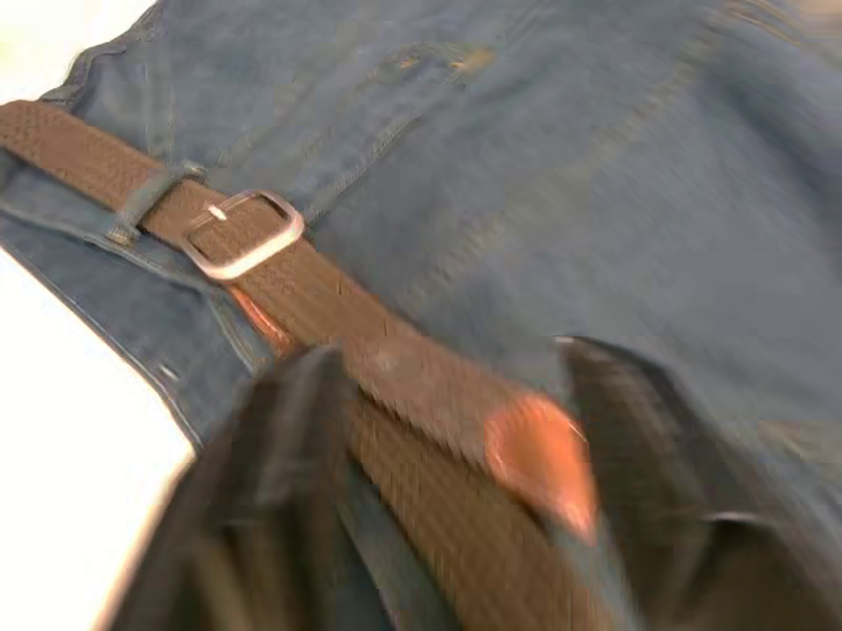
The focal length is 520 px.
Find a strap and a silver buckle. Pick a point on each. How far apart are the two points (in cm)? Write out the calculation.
Strap: at (469, 535), depth ~ 10.8 cm
Silver buckle: at (229, 270), depth ~ 15.4 cm
Offset in the image plane ~ 9.0 cm
Depth offset = 15.4 - 10.8 = 4.6 cm
Distance = sqrt(offset in the image plane**2 + depth offset**2) = sqrt(9.0**2 + 4.6**2) = 10.1 cm
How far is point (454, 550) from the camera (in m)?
0.107
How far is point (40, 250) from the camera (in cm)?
20.5
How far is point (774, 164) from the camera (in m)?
0.177
